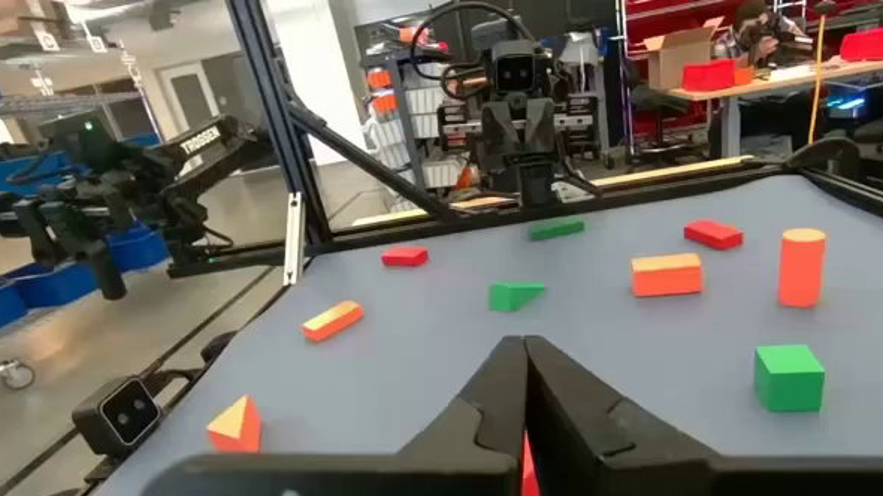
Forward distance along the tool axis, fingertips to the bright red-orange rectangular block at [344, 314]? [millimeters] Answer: 370
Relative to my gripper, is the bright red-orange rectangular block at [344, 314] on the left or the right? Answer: left
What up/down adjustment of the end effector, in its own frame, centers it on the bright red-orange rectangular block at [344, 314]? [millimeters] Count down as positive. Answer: 169
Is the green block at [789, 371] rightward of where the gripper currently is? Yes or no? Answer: yes
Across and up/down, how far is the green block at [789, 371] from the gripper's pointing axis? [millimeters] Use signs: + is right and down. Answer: [181, 104]
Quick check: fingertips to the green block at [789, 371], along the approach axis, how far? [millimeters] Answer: 156
